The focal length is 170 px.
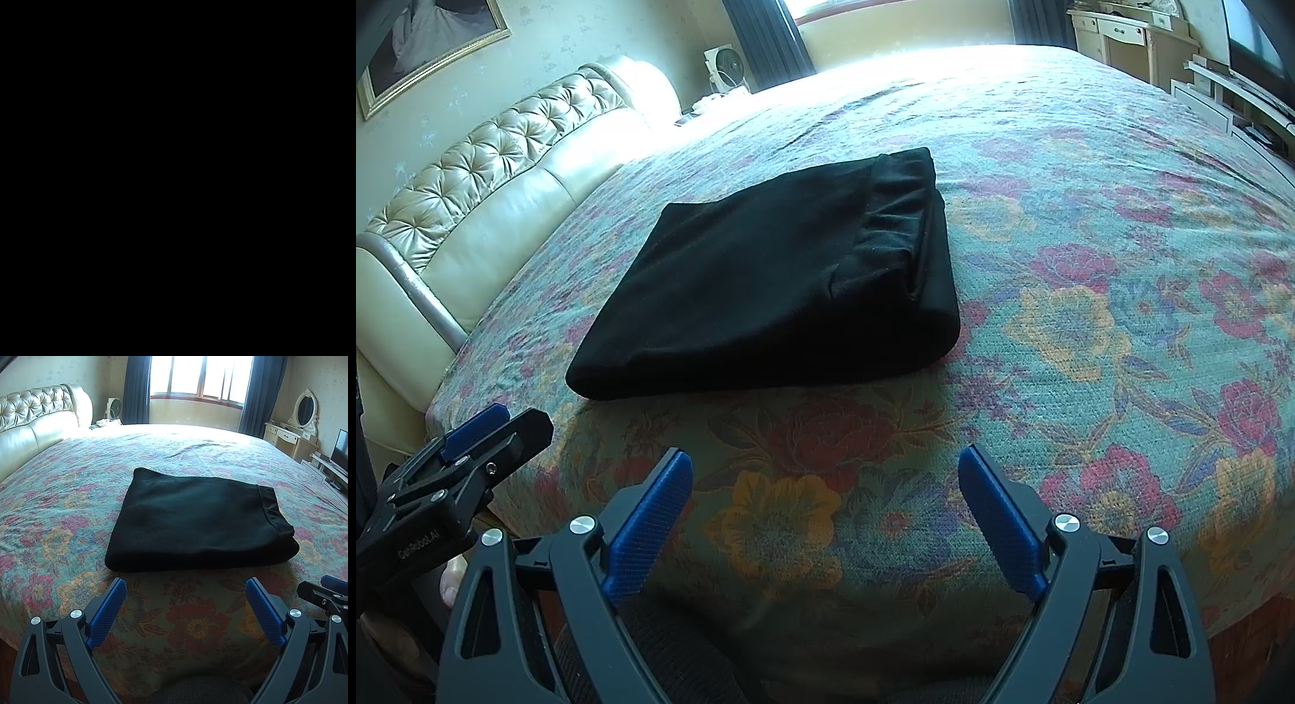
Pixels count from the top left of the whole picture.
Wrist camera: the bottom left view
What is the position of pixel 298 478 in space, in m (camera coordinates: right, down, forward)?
(0.614, -0.268, 0.613)

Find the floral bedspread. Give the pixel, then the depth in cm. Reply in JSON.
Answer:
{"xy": [51, 522], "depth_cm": 28.8}

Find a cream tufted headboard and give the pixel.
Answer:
(25, 425)

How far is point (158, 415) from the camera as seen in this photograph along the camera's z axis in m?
2.545

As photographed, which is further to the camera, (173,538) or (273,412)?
(273,412)

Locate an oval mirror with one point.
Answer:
[305, 409]

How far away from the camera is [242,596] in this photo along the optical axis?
201 millimetres

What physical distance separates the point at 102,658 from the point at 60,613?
0.083 m

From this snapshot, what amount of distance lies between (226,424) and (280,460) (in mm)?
2436

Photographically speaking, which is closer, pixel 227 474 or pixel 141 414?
pixel 227 474

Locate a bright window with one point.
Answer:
[201, 377]

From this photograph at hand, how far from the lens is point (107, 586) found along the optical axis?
199 mm

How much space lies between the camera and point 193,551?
0.639 feet

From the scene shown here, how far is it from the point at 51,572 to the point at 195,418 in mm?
3294

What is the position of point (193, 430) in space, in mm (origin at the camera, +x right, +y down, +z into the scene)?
(140, -806, 1138)

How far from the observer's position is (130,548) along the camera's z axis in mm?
197

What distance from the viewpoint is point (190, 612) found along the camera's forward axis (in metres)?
0.185

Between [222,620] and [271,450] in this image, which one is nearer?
[222,620]

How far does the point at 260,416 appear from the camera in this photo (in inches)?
86.00

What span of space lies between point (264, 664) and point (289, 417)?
353.5cm

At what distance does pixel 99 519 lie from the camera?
0.299 meters
